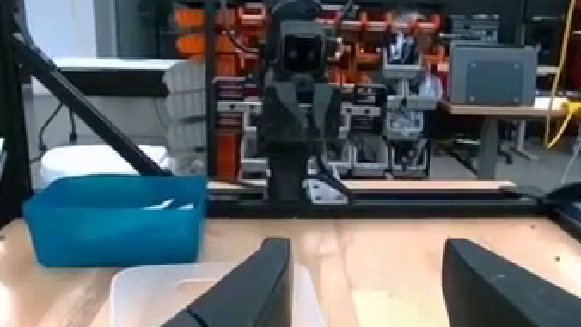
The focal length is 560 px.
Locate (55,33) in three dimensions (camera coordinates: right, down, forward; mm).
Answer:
(-2058, -1143, 4989)

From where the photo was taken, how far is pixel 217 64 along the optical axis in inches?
108.47

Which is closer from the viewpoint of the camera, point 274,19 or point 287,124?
point 287,124

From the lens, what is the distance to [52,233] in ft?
1.942

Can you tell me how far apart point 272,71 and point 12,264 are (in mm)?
347

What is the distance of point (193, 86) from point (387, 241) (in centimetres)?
233.6

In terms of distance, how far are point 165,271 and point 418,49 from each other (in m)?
1.918

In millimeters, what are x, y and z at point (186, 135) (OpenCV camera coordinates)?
(-528, -145, 2883)

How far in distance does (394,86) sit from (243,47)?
69.3 centimetres

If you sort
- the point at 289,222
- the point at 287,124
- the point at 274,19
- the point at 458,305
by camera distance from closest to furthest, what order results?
the point at 458,305, the point at 287,124, the point at 274,19, the point at 289,222

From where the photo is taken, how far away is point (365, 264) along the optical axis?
615 mm

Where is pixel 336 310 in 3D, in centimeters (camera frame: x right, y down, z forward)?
(4.3, 13.6, 51.3)

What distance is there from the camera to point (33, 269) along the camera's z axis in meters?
0.599

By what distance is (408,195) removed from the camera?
0.827 metres

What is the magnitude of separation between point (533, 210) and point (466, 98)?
1619 millimetres

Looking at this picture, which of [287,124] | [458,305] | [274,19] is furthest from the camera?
[274,19]

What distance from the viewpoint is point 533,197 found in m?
0.787

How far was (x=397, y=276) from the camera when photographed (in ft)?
1.923

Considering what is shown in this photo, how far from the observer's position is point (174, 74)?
9.535ft

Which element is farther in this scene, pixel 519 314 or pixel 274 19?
pixel 274 19

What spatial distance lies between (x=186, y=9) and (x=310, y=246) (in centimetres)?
233.9

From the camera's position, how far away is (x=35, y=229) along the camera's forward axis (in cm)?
59.0

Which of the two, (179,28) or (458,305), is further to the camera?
(179,28)
